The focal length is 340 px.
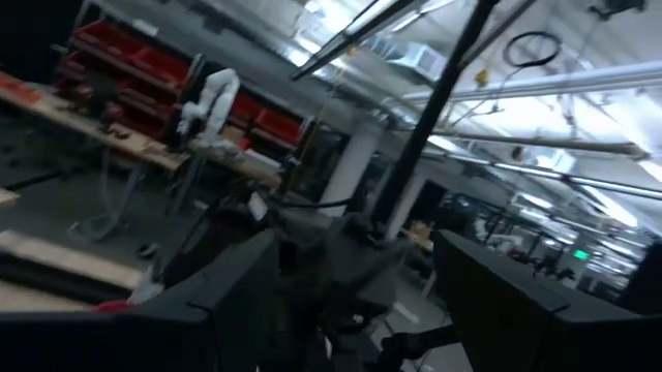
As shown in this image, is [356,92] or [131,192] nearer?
[131,192]

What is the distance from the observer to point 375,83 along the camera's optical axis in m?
4.932

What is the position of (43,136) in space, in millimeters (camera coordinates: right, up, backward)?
(-3007, 546, -3451)

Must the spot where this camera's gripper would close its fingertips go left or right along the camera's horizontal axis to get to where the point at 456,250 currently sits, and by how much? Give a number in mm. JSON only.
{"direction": "right", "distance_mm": 24}

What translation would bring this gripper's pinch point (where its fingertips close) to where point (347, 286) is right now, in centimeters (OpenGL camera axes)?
(0.0, -4.8, -12.2)

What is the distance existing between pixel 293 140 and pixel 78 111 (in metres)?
2.568

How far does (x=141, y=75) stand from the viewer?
3.894 metres

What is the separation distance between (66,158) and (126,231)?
4.179ft

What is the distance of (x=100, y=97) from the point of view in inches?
104.64

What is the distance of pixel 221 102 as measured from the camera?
2.562 meters

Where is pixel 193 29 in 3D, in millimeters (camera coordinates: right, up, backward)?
(-1814, 2088, -4340)

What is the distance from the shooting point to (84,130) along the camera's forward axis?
2363 millimetres

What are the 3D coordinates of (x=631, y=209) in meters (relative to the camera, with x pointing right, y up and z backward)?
(3.729, -0.249, -4.145)

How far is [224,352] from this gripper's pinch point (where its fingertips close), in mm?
56

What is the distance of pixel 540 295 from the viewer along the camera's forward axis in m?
0.065

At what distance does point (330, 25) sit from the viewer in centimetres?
399.8

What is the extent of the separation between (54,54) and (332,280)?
15.593 feet

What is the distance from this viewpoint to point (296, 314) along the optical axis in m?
0.262

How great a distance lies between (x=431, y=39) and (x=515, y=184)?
93.99 inches

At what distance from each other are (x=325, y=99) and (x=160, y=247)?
10.541 feet

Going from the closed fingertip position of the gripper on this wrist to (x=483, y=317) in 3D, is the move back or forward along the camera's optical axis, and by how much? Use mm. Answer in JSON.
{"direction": "back", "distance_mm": 30}

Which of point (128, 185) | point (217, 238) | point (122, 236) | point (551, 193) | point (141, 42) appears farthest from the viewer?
point (551, 193)

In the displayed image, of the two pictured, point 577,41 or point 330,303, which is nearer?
point 330,303

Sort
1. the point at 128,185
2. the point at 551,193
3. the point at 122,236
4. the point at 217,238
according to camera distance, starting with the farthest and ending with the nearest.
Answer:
the point at 551,193 > the point at 128,185 > the point at 122,236 > the point at 217,238

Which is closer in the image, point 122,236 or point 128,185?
point 122,236

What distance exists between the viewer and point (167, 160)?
263.6 cm

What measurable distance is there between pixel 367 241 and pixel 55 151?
4333 millimetres
